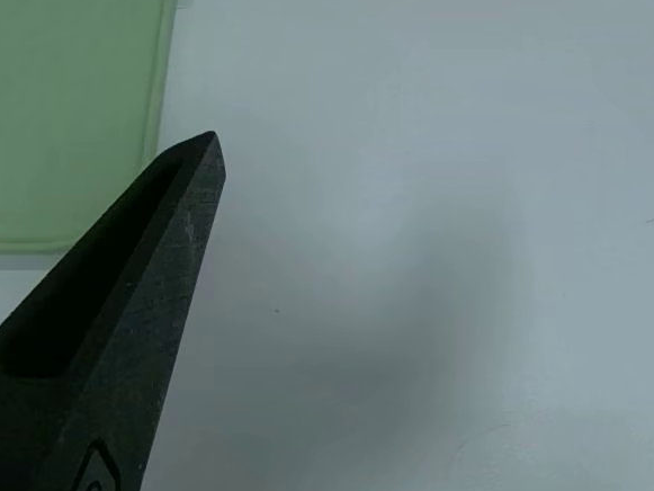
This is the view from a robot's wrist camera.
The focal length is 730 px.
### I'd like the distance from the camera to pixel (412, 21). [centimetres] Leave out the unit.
30.1

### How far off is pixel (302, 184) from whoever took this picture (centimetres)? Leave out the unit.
28.3

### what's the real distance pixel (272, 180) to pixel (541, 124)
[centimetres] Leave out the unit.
10.9

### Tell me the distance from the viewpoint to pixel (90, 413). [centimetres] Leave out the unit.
7.8

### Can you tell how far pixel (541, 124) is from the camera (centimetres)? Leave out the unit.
28.3

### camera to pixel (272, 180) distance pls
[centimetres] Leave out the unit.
28.5

